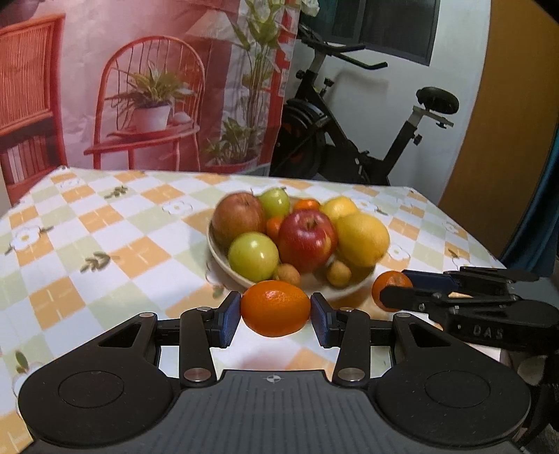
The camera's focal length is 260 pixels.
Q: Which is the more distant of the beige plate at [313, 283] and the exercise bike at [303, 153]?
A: The exercise bike
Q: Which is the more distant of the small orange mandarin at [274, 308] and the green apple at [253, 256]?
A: The green apple
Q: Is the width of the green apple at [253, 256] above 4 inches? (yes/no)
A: No
